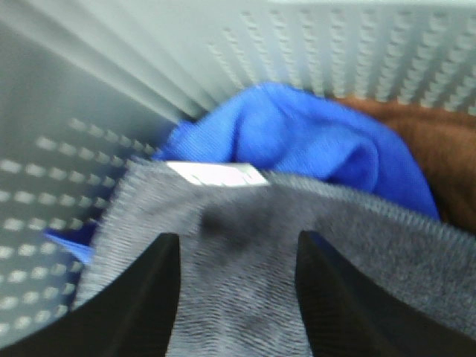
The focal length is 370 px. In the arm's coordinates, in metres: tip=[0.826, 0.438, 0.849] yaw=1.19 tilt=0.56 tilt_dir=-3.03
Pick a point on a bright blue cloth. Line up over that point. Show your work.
Bright blue cloth: at (312, 141)
Spot straight below the gripper: (254, 249)
Offset right in the image ≈ 0.021 m
Offset up in the image ≈ 0.046 m
Image right, in the arm's axes = (cos(yaw), sin(yaw)) = (cos(1.19), sin(1.19)) = (0.372, 0.928)
Image up, in the arm's axes = (-sin(yaw), cos(yaw)) = (-0.928, 0.372)
Move = offset right × image right + offset up × image up = 0.021 × (0.372, 0.928) + 0.046 × (-0.928, 0.372) = (-0.035, 0.037) m
New position = tip + move = (0.826, 0.438) + (-0.035, 0.037) = (0.791, 0.475) m
Length of the move = √((-0.035)² + 0.037²) = 0.051 m
Lined up before moving (within 0.02 m)? 0.051 ≥ 0.02, so no
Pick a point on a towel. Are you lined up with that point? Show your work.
Towel: at (245, 260)
Spot straight below the gripper: (254, 249)
Offset right in the image ≈ -0.004 m
Offset up in the image ≈ -0.004 m
Image right, in the arm's axes = (cos(yaw), sin(yaw)) = (cos(1.19), sin(1.19)) = (0.372, 0.928)
Image up, in the arm's axes = (-sin(yaw), cos(yaw)) = (-0.928, 0.372)
Move = offset right × image right + offset up × image up = -0.004 × (0.372, 0.928) + (-0.004) × (-0.928, 0.372) = (0.002, -0.005) m
New position = tip + move = (0.826, 0.438) + (0.002, -0.005) = (0.828, 0.433) m
Length of the move = √(0.002² + (-0.005)²) = 0.005 m
Lined up (within 0.02 m)? 0.005 < 0.02, so yes
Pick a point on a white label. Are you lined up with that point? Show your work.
White label: at (216, 174)
Spot straight below the gripper: (254, 249)
Offset right in the image ≈ -0.015 m
Offset up in the image ≈ 0.030 m
Image right, in the arm's axes = (cos(yaw), sin(yaw)) = (cos(1.19), sin(1.19)) = (0.372, 0.928)
Image up, in the arm's axes = (-sin(yaw), cos(yaw)) = (-0.928, 0.372)
Move = offset right × image right + offset up × image up = -0.015 × (0.372, 0.928) + 0.030 × (-0.928, 0.372) = (-0.033, -0.003) m
New position = tip + move = (0.826, 0.438) + (-0.033, -0.003) = (0.793, 0.435) m
Length of the move = √((-0.033)² + (-0.003)²) = 0.033 m
Lined up (within 0.02 m)? 0.033 ≥ 0.02, so no
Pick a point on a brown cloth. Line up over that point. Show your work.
Brown cloth: at (431, 141)
Spot straight below the gripper: (254, 249)
Offset right in the image ≈ 0.073 m
Offset up in the image ≈ 0.049 m
Image right, in the arm's axes = (cos(yaw), sin(yaw)) = (cos(1.19), sin(1.19)) = (0.372, 0.928)
Image up, in the arm's axes = (-sin(yaw), cos(yaw)) = (-0.928, 0.372)
Move = offset right × image right + offset up × image up = 0.073 × (0.372, 0.928) + 0.049 × (-0.928, 0.372) = (-0.018, 0.086) m
New position = tip + move = (0.826, 0.438) + (-0.018, 0.086) = (0.808, 0.524) m
Length of the move = √((-0.018)² + 0.086²) = 0.088 m
Lined up before moving (within 0.02 m)? 0.088 ≥ 0.02, so no
